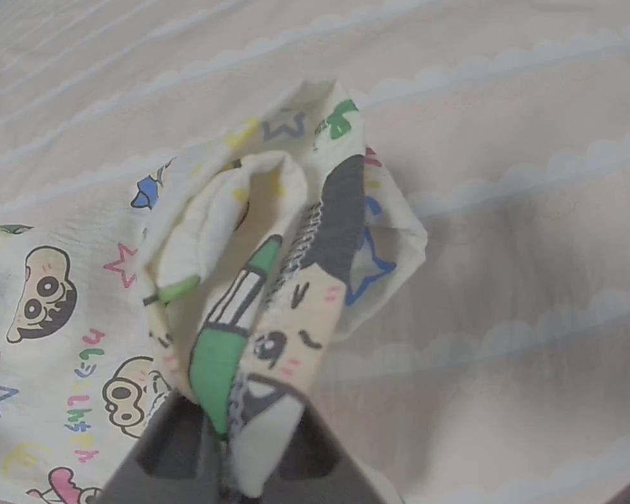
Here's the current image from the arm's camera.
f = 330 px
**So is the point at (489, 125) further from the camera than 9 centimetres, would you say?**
yes

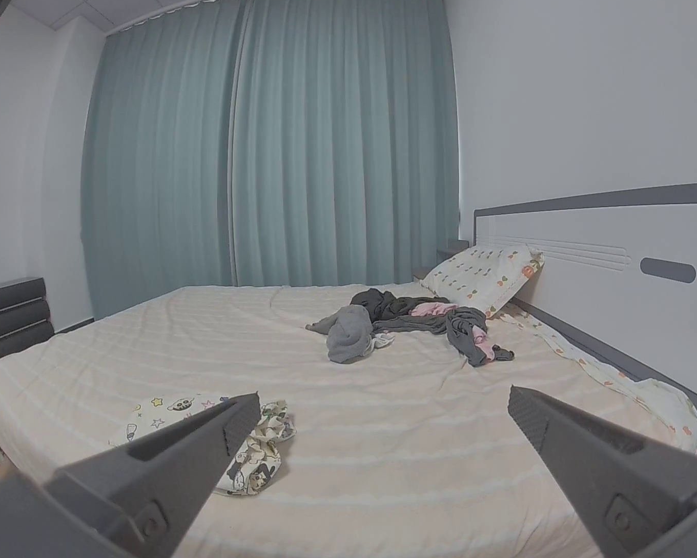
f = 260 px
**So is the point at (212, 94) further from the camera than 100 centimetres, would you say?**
yes

